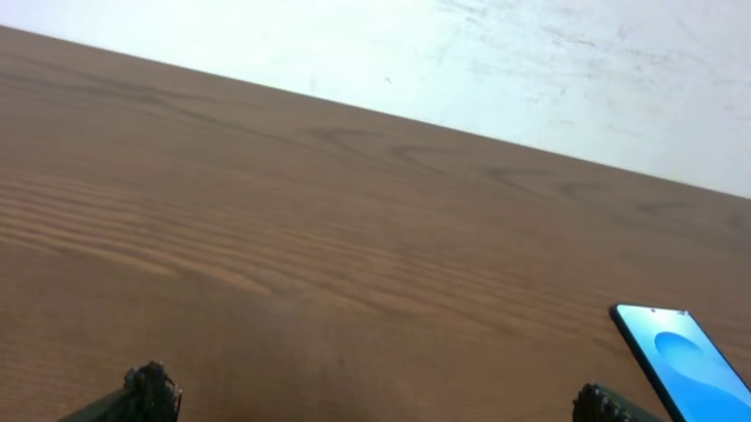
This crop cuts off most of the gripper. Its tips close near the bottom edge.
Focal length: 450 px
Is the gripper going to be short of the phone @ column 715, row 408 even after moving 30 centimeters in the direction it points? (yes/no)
no
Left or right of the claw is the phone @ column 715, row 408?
right
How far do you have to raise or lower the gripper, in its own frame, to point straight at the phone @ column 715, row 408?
15.6 centimeters down
